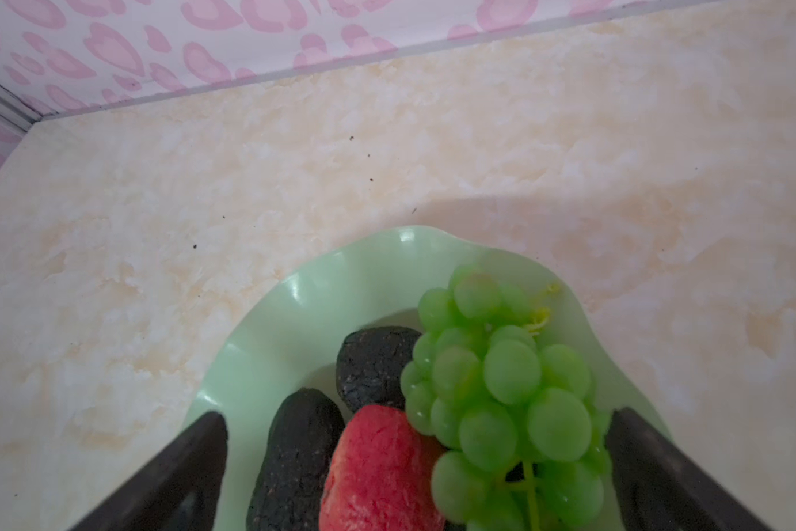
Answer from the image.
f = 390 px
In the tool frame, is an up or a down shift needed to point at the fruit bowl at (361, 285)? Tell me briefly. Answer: It's down in the gripper's frame.
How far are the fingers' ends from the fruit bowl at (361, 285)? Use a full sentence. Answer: Measured at the fingertips, my distance to the fruit bowl at (361, 285) is 132 millimeters.
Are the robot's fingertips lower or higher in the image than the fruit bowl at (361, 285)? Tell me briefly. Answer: In the image, the robot's fingertips appear lower than the fruit bowl at (361, 285).
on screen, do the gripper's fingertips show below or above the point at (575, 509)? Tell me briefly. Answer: The gripper's fingertips appear above the point at (575, 509) in the camera image.
